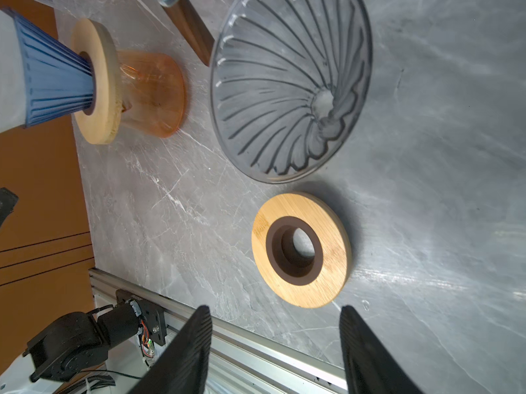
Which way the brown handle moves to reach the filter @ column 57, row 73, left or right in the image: left.
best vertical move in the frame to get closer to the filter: up
